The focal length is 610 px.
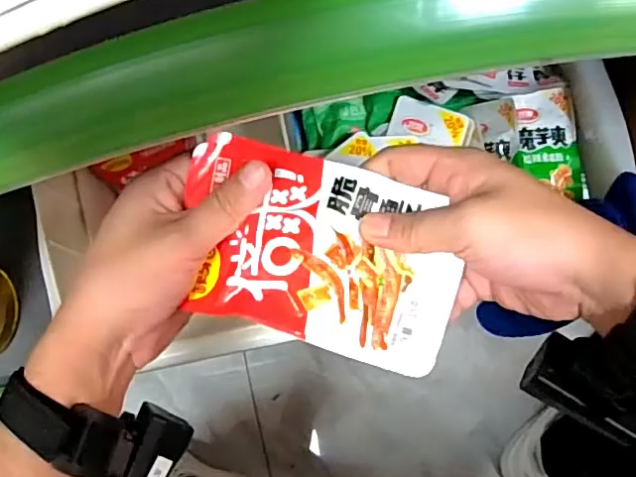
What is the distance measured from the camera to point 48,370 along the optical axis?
0.876 feet

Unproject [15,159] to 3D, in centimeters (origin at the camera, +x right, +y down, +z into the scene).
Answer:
(-10.7, -3.0, 19.7)

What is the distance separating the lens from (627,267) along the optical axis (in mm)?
243

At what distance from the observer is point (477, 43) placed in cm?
19.0

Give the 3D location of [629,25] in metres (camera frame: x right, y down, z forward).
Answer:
(0.107, -0.077, 0.185)

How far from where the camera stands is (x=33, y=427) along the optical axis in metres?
0.247

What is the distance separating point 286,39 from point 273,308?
5.61 inches

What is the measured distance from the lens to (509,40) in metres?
0.189

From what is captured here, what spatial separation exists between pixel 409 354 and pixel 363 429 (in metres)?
0.469

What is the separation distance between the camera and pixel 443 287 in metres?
0.301

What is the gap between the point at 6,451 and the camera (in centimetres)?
25.5

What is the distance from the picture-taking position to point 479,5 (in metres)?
0.180

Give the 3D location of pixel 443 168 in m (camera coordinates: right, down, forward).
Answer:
(0.060, -0.034, 0.291)

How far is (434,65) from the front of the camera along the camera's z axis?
0.196 m
